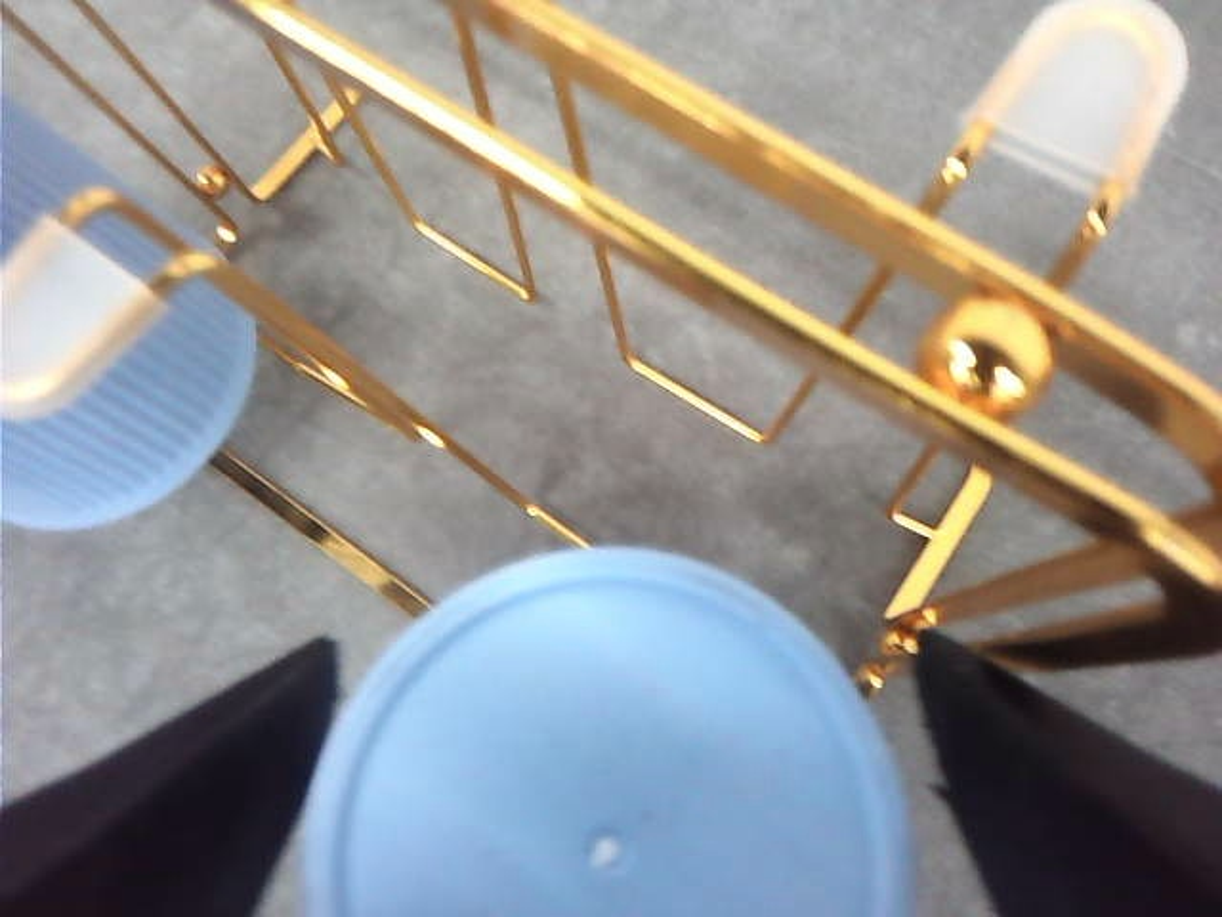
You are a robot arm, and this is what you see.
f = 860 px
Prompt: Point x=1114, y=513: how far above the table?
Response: ~154mm

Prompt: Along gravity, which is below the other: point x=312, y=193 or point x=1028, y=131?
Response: point x=312, y=193

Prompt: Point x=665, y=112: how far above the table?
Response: ~145mm

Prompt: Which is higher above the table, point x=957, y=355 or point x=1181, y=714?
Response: point x=957, y=355

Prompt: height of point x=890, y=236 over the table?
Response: ~148mm

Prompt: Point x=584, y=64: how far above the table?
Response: ~144mm

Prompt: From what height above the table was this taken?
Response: ~233mm

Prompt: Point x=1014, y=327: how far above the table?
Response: ~152mm

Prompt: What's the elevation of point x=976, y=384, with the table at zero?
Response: ~151mm

